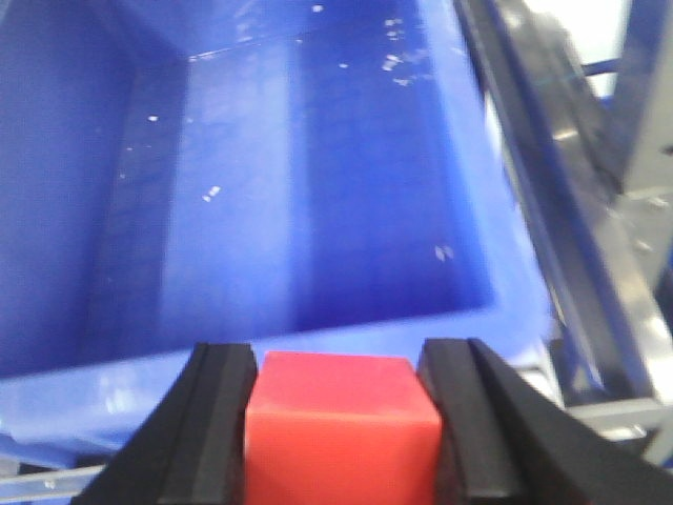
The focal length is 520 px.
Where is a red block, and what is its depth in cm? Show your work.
Pixel: (344, 428)
Endpoints: (246, 428), (440, 428)
Size in the image = 440 − 246 = 194 px
Real size ≈ 3.1 cm
Depth = focal length × real size / size in the image = 520 × 3.1 / 194 = 8.3 cm
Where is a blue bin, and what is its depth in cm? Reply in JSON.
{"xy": [269, 174], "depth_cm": 49.9}
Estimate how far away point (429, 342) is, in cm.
10.5
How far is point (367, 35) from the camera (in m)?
0.584
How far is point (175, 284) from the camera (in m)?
0.452
